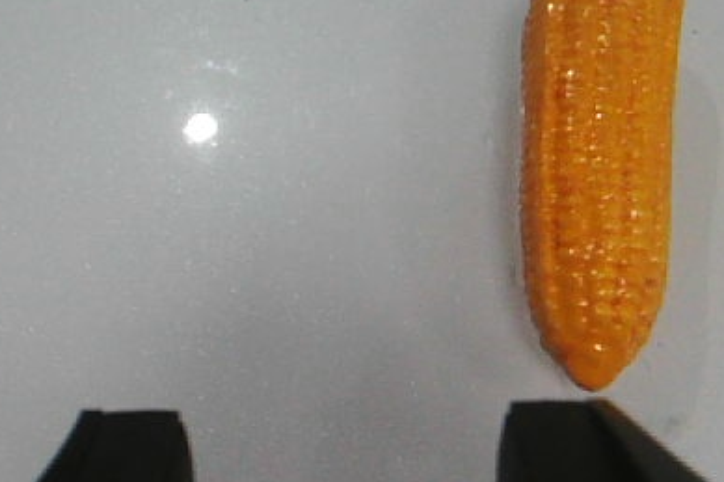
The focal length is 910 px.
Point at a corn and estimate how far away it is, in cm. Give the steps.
Position in the image: (603, 15)
Edge pixels: (522, 159), (670, 168)
Size in pixels = sqrt((670 - 522)^2 + (168 - 159)^2) = 148 px
Real size: about 4.1 cm
Depth = focal length * real size / size in pixels = 910 * 4.1 / 148 = 25.2 cm
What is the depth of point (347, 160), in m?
0.311
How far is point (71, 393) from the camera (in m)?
0.291
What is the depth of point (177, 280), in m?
0.301
